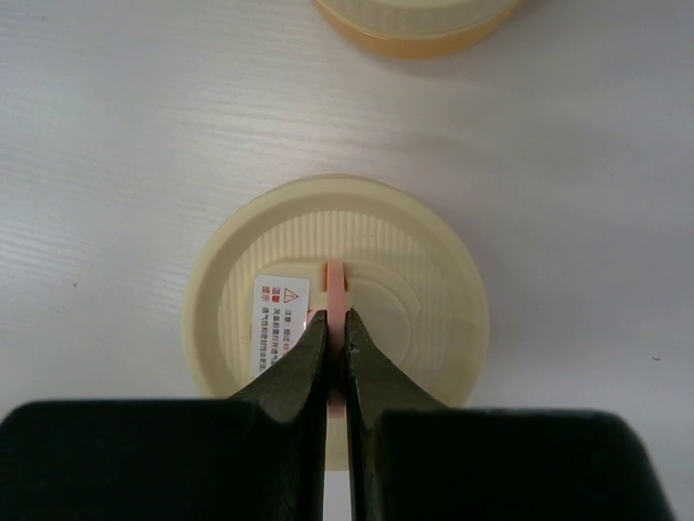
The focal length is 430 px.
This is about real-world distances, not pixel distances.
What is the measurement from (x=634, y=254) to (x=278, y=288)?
175 millimetres

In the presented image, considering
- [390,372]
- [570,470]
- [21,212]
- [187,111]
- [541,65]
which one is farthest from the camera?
[21,212]

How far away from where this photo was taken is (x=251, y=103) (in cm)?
21.7

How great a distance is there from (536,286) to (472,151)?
0.075 m

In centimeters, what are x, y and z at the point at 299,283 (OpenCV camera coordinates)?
(-1.7, 0.7, 15.3)

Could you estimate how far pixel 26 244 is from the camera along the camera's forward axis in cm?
24.8

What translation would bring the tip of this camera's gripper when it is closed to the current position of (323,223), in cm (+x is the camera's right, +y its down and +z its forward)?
(-0.5, -3.5, 0.4)

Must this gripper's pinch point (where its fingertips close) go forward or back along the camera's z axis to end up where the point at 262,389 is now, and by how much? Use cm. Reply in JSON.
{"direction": "back", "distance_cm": 6.5}

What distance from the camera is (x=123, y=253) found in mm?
241

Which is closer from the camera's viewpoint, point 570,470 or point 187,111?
point 570,470

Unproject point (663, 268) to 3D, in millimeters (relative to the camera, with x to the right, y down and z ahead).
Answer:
(155, 2, 206)

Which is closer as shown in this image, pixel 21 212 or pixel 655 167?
pixel 655 167

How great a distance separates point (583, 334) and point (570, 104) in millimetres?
114

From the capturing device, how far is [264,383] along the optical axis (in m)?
0.087

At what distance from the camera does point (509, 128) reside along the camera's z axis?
20.4cm

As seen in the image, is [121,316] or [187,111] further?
[121,316]

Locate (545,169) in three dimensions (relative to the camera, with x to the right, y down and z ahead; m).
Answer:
(0.097, -0.046, 0.205)

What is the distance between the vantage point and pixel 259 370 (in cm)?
16.2

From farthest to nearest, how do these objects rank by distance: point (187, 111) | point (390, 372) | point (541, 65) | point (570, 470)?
point (187, 111), point (541, 65), point (390, 372), point (570, 470)

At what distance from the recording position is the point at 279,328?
0.157 meters

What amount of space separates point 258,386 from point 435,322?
0.278 ft

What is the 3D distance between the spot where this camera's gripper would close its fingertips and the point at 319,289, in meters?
0.013

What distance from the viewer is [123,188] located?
0.767ft

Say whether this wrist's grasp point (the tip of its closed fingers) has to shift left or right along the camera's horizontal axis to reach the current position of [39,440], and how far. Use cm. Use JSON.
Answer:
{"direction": "left", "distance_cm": 2.0}

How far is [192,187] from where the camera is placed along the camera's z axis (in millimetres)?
229

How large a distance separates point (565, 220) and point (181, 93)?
0.206m

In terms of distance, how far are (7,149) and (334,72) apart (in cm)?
19.2
